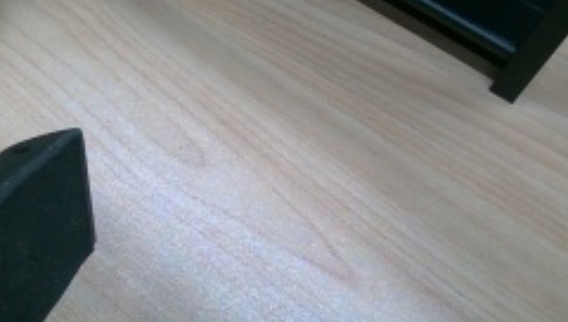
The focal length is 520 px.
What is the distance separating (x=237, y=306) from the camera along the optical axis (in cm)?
11.5

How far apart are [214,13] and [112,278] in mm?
102

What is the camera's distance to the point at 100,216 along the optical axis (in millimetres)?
121

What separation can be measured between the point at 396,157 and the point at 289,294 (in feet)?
0.19

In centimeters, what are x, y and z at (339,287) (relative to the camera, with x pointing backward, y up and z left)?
(-12.4, -2.9, -1.3)

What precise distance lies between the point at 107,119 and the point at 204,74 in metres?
0.03

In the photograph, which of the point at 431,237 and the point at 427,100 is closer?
the point at 431,237

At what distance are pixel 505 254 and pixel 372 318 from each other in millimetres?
46

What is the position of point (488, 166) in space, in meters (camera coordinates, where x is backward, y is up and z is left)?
(-0.162, -0.002, -0.065)

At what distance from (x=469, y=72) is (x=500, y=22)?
0.084 ft

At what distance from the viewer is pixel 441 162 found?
158 mm

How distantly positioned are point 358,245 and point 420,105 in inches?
2.49

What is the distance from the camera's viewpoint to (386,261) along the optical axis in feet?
0.43

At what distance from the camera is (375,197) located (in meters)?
0.14

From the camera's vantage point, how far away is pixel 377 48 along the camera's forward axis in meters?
0.19

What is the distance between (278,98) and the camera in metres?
0.16

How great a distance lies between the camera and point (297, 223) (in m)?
0.13

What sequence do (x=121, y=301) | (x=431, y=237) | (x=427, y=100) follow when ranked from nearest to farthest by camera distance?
(x=121, y=301) → (x=431, y=237) → (x=427, y=100)

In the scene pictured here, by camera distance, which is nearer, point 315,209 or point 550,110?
point 315,209

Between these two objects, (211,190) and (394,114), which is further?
(394,114)

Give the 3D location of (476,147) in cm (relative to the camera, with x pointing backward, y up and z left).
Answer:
(-16.6, 0.4, -6.2)

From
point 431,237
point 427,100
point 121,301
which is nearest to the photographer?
point 121,301

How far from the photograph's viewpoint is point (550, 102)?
192mm
